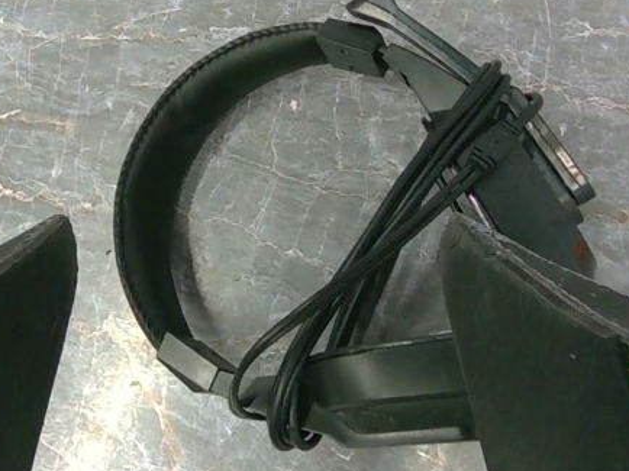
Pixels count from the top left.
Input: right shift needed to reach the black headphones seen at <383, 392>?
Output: Yes.
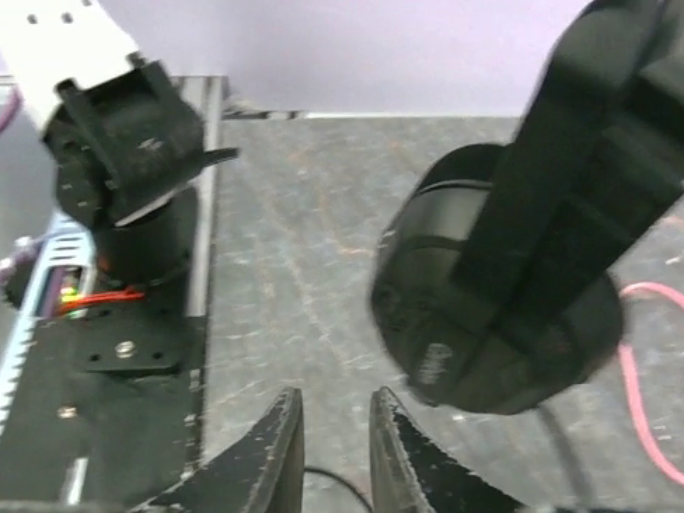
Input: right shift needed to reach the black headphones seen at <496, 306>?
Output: Yes.
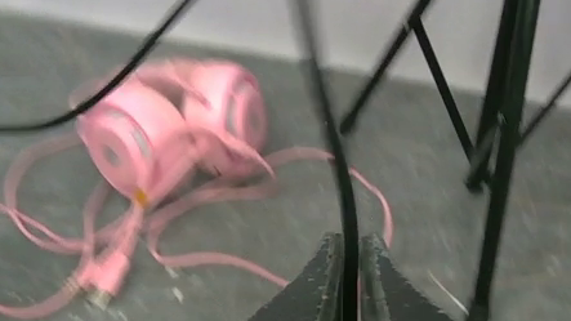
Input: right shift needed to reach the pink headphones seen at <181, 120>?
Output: No.
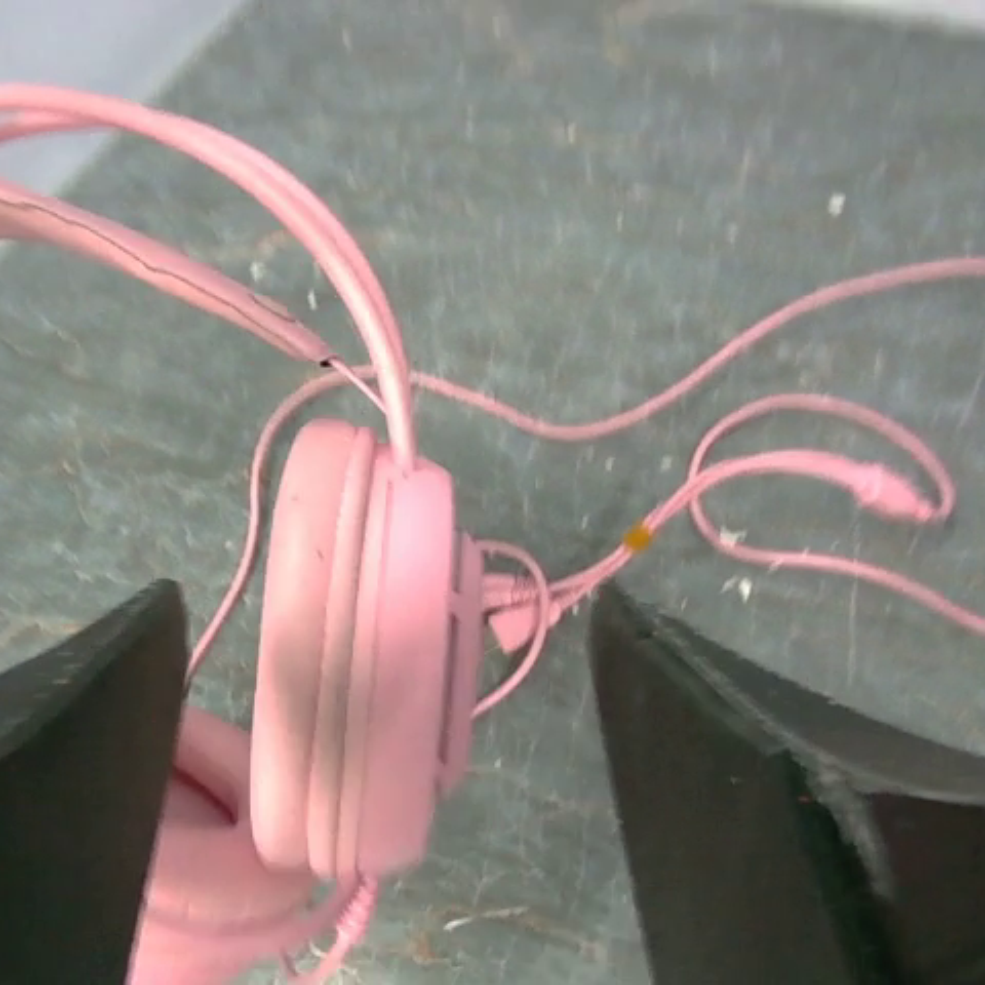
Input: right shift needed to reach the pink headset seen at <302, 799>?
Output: No.
